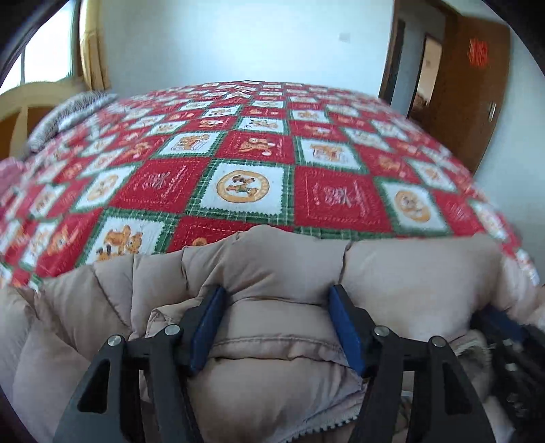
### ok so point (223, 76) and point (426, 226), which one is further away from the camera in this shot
Point (223, 76)

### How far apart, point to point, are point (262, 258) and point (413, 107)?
About 4.253 m

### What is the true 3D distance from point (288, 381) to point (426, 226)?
About 0.195 m

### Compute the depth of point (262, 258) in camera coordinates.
About 0.105 m

